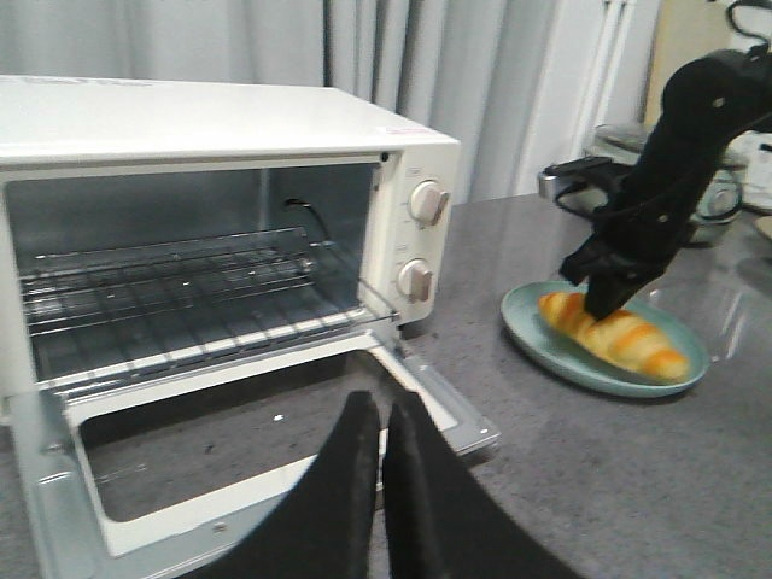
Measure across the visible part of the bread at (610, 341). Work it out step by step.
True size ≈ 5.2 cm
Endpoints: (603, 360), (623, 310)
Size in the image = √((623 − 603)² + (360 − 310)²) = 54 px
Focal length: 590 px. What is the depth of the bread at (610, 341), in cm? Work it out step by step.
Depth = focal length × true size ÷ size in the image = 590 × 5.2 ÷ 54 = 56.8 cm
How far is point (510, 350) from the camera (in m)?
0.594
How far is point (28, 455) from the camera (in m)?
0.345
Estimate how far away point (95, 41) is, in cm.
59.1
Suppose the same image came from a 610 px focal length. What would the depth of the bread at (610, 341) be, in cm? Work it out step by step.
Depth = focal length × true size ÷ size in the image = 610 × 5.2 ÷ 54 = 58.7 cm
